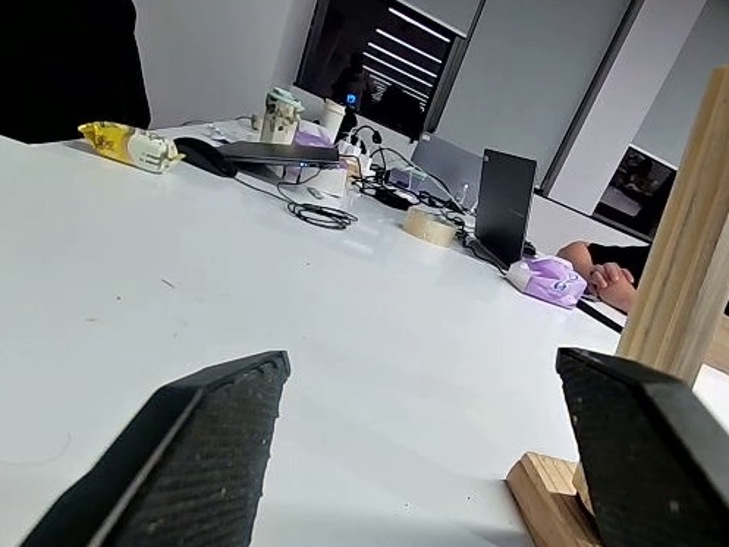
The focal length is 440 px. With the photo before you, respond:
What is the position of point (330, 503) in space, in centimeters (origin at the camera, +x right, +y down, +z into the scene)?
(-1.6, 10.7, 19.7)

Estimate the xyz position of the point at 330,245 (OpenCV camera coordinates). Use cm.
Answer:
(-4.4, -3.6, 61.7)

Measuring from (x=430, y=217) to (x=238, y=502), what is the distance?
35.51 inches

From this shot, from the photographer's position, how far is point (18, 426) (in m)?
0.188

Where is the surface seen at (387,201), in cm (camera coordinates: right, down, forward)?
(6.6, -19.0, 123.0)

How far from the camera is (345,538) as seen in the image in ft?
0.592

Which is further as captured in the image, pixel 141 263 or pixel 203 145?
pixel 203 145

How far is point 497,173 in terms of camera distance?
43.13 inches

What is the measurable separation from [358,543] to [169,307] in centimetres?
20.7

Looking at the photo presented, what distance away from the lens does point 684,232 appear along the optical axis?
0.178 m

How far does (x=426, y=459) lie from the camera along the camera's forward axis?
0.814 feet

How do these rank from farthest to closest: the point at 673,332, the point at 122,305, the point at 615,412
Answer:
the point at 122,305, the point at 673,332, the point at 615,412

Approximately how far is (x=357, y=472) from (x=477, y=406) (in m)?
0.141

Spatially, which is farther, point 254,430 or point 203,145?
point 203,145

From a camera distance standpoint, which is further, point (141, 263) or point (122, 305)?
point (141, 263)

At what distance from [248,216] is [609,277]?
895 millimetres

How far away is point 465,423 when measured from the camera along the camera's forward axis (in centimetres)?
30.0

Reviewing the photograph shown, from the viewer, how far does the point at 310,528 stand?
18.0 centimetres

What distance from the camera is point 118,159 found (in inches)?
23.53

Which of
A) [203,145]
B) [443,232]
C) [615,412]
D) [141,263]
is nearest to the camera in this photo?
[615,412]

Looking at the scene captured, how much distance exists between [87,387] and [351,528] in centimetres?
14.1

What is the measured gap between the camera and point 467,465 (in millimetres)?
256

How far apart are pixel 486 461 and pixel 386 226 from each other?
0.686 metres
